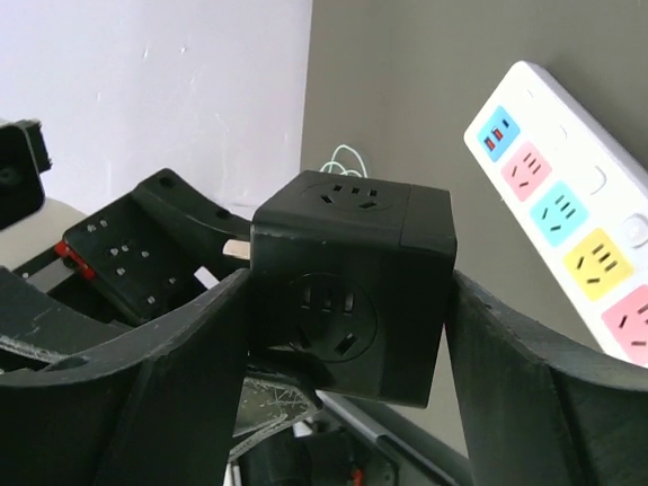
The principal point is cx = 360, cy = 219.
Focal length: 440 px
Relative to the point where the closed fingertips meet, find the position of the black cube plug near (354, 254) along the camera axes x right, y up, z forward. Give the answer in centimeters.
(0.2, 1.0, -2.6)
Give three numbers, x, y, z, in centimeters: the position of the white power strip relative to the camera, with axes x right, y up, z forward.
(15.4, -2.7, 24.4)
